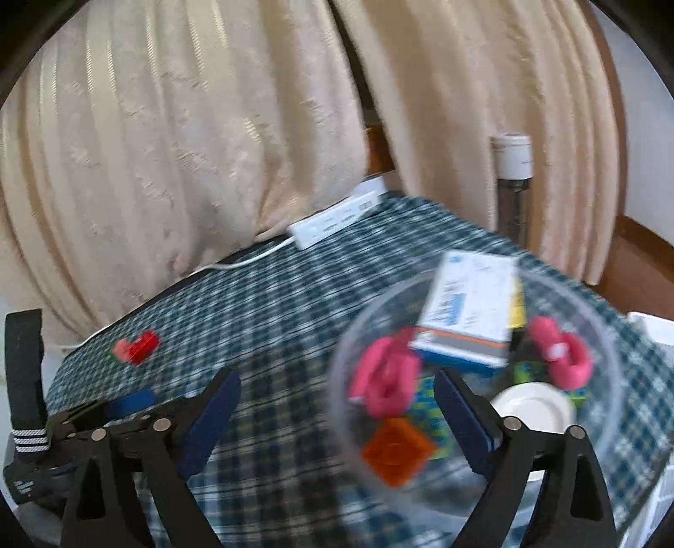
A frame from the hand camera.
Let me check the distance from the orange block seen at 398,449 to the white lid seen at 533,409. 9.0 cm.
Checking: how far is point 522,364 from my camera right now? 14.8 cm.
distance camera the orange block seen at 398,449 12.4 cm.
The tower heater seen at 512,186 from the white power strip seen at 337,217, distance? 41.0 cm.
Farther one, the white lid seen at 533,409 or the tower heater seen at 512,186? The tower heater.
Guess how far the white power strip seen at 337,217 is from the lens. 45.8 cm.
Guess how far point 531,350 is from the lens. 15.9 cm.
distance point 415,107 and point 396,87 6.0 cm.
